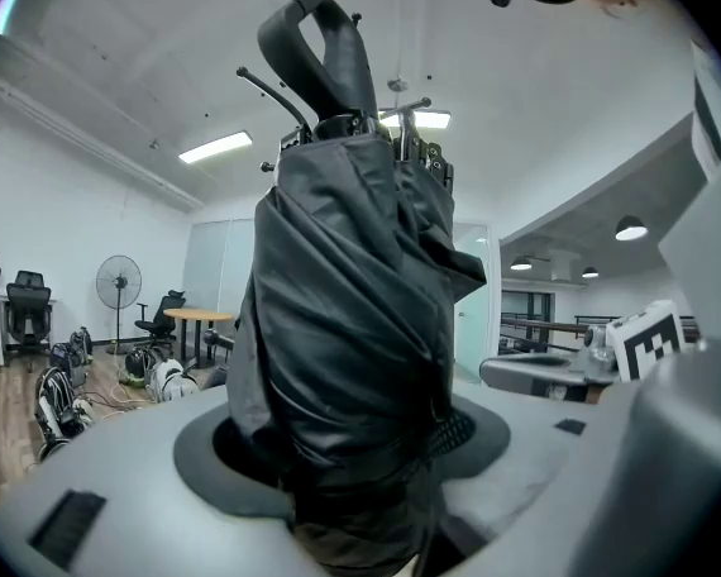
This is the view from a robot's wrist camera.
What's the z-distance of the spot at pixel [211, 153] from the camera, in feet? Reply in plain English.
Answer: Roughly 6 feet.
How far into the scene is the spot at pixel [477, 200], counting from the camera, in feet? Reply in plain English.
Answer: 9 feet or so.
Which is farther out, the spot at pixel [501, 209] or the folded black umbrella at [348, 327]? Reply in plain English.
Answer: I think the spot at pixel [501, 209].
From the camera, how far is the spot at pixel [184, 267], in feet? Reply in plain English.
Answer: Somewhere near 9 feet.
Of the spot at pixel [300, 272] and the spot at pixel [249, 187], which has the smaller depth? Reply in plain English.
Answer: That's the spot at pixel [300, 272].
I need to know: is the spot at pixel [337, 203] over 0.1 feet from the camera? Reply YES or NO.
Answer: YES.
